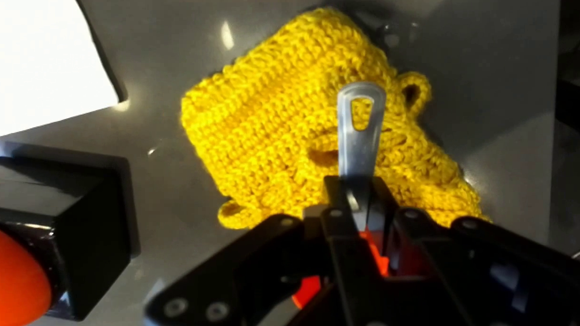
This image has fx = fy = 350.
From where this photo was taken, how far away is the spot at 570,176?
Estimated at 1048 mm.

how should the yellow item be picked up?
pinch a fold of the soft fabric gently and lift slowly so the loops don't snag.

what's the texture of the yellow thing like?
it has a chunky knitted or crocheted texture with visible rows of stitches.

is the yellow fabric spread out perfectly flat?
no, it's bunched up and folded in places.

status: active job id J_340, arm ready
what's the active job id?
the active job id is J_340.

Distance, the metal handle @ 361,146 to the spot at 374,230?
Best guess: 38 mm.

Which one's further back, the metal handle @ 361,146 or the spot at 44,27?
the spot at 44,27

